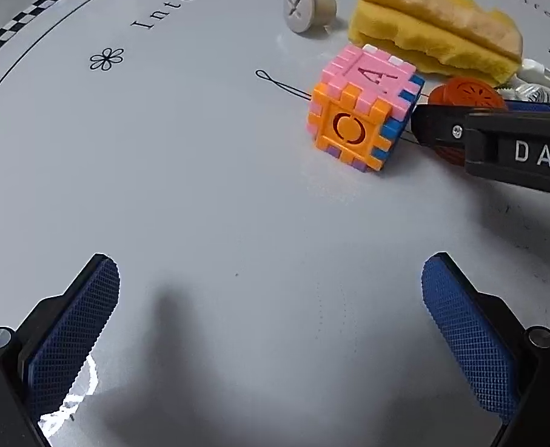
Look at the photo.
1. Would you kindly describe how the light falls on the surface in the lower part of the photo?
The light is soft, with blurry, diffuse shadows on the surface.
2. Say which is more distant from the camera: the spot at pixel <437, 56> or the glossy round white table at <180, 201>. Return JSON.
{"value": "spot at pixel <437, 56>"}
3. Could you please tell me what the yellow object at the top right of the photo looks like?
It looks like a yellow sponge.
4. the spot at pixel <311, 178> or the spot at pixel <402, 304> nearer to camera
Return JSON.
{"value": "spot at pixel <402, 304>"}
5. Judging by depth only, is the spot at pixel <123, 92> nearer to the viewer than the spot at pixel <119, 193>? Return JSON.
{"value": false}
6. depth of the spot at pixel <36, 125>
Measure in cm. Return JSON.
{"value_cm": 16.8}
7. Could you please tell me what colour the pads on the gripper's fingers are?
The pads on the gripper's fingers are blue.
